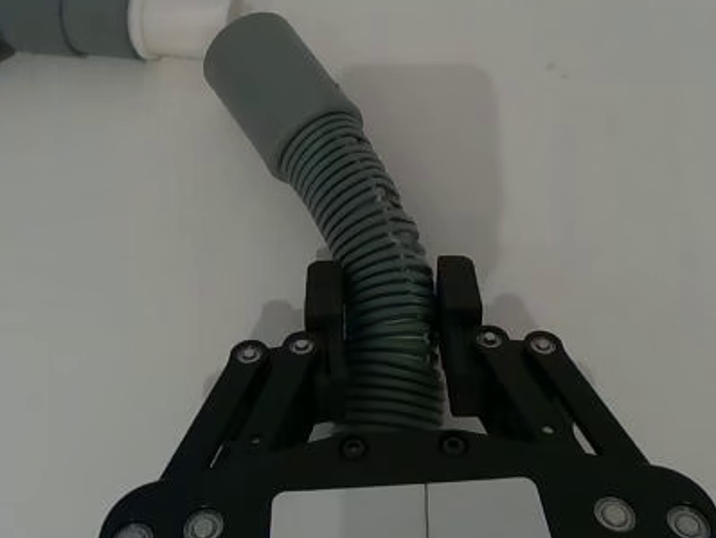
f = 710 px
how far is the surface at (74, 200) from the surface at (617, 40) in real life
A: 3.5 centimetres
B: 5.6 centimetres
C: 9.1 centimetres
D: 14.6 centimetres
D
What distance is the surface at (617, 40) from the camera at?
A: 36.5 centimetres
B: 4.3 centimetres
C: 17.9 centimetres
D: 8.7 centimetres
C
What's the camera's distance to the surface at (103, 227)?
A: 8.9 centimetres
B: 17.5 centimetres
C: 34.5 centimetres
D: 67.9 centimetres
B
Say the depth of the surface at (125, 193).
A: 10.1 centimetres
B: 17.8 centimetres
B
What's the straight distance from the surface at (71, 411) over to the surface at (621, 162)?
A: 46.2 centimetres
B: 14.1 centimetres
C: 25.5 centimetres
B
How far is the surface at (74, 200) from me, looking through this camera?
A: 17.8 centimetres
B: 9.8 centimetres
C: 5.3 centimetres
A
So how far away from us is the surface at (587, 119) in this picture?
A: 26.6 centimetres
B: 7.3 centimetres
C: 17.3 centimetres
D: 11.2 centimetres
C
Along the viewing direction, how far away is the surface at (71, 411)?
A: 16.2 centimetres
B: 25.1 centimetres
A
